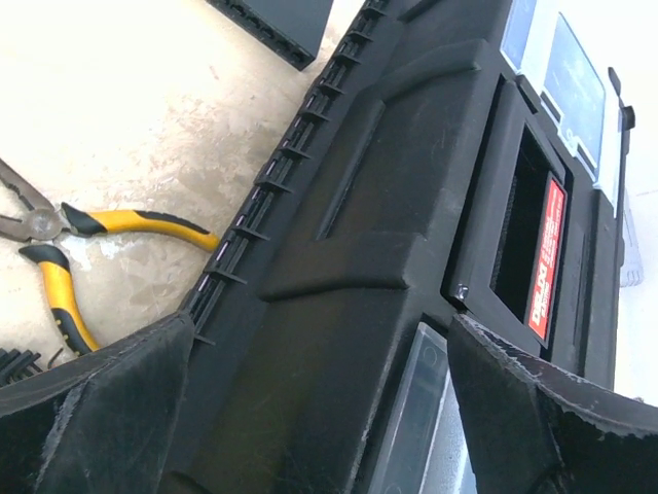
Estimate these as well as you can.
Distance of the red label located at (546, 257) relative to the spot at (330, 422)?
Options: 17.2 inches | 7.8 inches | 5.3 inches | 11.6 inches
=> 5.3 inches
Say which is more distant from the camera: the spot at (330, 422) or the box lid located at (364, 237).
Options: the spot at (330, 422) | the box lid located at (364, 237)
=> the box lid located at (364, 237)
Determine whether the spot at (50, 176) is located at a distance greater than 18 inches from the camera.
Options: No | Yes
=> No
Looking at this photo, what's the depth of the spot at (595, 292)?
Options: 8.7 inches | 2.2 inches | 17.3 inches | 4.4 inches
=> 8.7 inches
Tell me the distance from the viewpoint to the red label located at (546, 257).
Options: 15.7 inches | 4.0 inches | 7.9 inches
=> 7.9 inches
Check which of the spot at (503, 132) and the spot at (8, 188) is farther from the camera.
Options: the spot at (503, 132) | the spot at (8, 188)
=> the spot at (8, 188)
